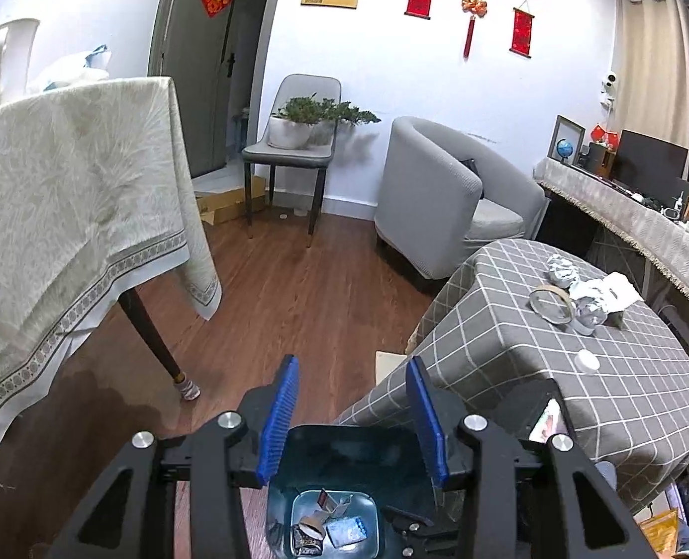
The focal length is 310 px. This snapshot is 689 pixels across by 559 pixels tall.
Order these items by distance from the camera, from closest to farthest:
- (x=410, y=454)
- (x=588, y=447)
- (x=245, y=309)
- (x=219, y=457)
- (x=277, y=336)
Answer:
(x=219, y=457)
(x=588, y=447)
(x=410, y=454)
(x=277, y=336)
(x=245, y=309)

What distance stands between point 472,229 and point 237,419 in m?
1.14

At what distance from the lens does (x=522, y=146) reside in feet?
4.93

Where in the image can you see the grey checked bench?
[629,394]

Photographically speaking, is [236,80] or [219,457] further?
[236,80]

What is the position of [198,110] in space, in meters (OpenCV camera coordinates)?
(-1.167, -1.349, 1.966)

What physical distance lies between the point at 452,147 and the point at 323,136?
684mm

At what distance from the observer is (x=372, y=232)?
5.565 feet

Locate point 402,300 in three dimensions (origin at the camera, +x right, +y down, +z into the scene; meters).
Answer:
(0.229, 0.085, 1.202)

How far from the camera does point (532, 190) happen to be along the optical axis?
1235mm

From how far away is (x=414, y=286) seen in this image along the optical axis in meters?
1.30

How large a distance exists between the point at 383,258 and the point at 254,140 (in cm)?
104.5

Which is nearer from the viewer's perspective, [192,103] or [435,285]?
[435,285]

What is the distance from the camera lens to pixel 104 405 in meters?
0.58

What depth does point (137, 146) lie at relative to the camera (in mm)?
297

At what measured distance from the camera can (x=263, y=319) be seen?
0.99 metres

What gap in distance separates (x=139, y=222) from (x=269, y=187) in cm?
145.4

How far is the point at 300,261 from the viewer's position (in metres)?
1.33
